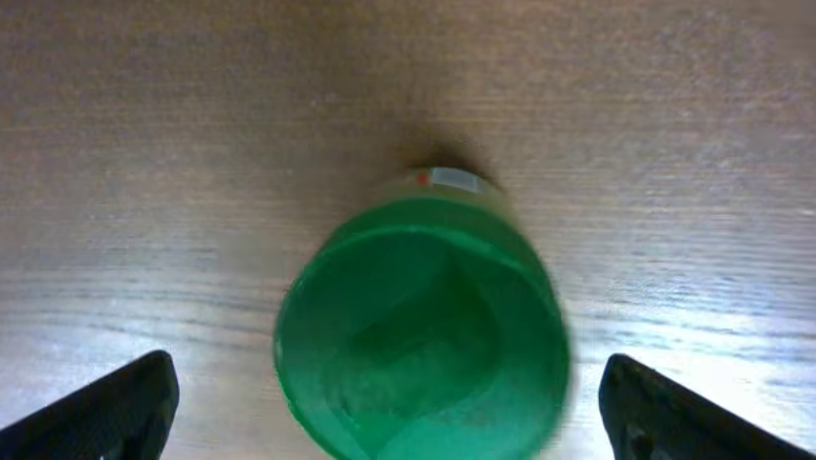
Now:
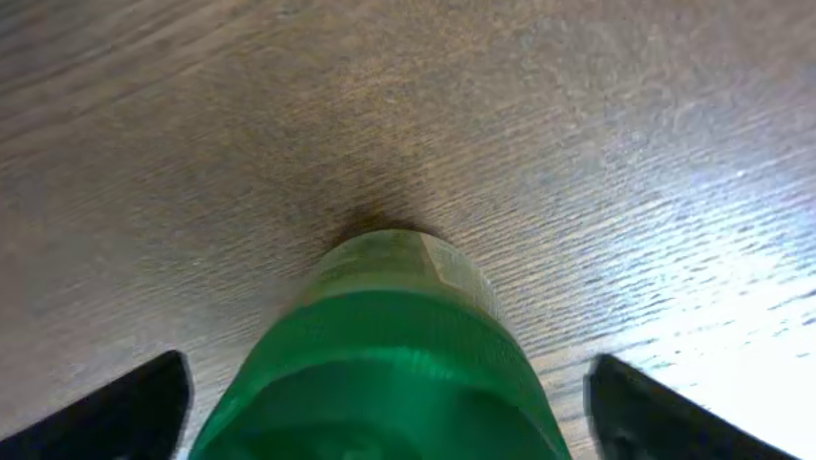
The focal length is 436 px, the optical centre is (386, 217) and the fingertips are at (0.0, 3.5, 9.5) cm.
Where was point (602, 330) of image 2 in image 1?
[624, 298]
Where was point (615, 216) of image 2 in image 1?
[683, 206]
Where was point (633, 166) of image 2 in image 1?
[719, 170]
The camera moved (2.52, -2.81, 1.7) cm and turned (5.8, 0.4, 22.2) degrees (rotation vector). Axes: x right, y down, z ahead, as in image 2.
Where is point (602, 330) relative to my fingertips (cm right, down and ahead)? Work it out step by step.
In image 1: (624, 298)
Lens distortion: small
With the camera's turn undone = (624, 298) rotated by (-5.8, -0.4, -22.2) degrees = (645, 246)
Shift in y = 246 − 330 = -84 px
Pixels from centre = 246 − 217 = 29 px
Depth = (focal length × move down − pixels from centre × move ahead) / shift = (436 × (-2.81) − 29 × 1.7) / (-84) = (-1225.16 − 49.3) / (-84) = -1274.46 / (-84) = 15.2 cm
Right of the camera = (x − centre x) × depth / focal length = (602 − 386) × 15.2 / 436 = 7.5 cm
Down from the camera = (y − centre y) × depth / focal length = (330 − 217) × 15.2 / 436 = 3.9 cm
Offset = (right, down, depth) − fingertips = (7.5, 3.9, 15.2) − (0.0, 3.5, 9.5) = (7.5, 0.4, 5.7) cm
If I closed now, would that point be between the fingertips? no
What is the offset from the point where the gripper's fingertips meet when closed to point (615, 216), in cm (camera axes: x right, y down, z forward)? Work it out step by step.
In image 1: (683, 206)
Lens distortion: small
With the camera's turn undone = (683, 206) rotated by (-5.8, -0.4, -22.2) degrees = (658, 140)
Shift in y = 140 − 216 = -76 px
Pixels from centre = 140 − 217 = -77 px
Depth = (focal length × move down − pixels from centre × move ahead) / shift = (436 × (-2.81) − (-77) × 1.7) / (-76) = (-1225.16 − (-130.9)) / (-76) = -1094.26 / (-76) = 14.4 cm
Right of the camera = (x − centre x) × depth / focal length = (615 − 386) × 14.4 / 436 = 7.6 cm
Down from the camera = (y − centre y) × depth / focal length = (216 − 217) × 14.4 / 436 = 0.0 cm
Offset = (right, down, depth) − fingertips = (7.6, 0.0, 14.4) − (0.0, 3.5, 9.5) = (7.6, -3.5, 4.9) cm
If I closed now, would that point be between the fingertips? no
